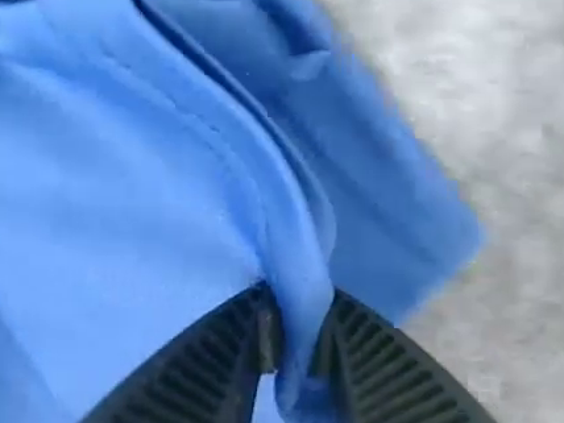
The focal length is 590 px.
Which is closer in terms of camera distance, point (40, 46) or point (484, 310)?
point (40, 46)

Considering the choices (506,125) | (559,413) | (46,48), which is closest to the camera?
(46,48)

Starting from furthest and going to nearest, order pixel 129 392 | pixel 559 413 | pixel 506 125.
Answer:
pixel 559 413 → pixel 506 125 → pixel 129 392

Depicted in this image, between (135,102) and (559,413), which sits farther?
(559,413)

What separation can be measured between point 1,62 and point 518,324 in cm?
15.2

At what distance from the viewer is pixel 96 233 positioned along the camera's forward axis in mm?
146

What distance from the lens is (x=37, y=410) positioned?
0.160 metres

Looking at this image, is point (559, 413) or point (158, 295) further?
point (559, 413)

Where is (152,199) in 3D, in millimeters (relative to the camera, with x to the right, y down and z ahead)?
(-30, -3, 143)

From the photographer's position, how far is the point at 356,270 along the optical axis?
5.99 inches

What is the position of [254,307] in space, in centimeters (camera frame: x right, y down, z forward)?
(-0.6, 2.0, 12.5)

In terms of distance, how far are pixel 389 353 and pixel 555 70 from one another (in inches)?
3.62

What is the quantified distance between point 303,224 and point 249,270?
24mm

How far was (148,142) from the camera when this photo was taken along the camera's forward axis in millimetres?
139

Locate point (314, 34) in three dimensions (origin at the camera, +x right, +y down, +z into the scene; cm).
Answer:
(0.7, -4.0, 13.5)

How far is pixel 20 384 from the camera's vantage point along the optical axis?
0.158 meters

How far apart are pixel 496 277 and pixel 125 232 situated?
10.2 centimetres

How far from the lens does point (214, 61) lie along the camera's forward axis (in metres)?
0.130

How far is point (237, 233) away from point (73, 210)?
3.9 centimetres

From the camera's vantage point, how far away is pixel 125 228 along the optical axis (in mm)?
146

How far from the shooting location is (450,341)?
0.172 m

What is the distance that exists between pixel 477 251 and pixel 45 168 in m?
0.113

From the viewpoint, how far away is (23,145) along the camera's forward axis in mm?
140
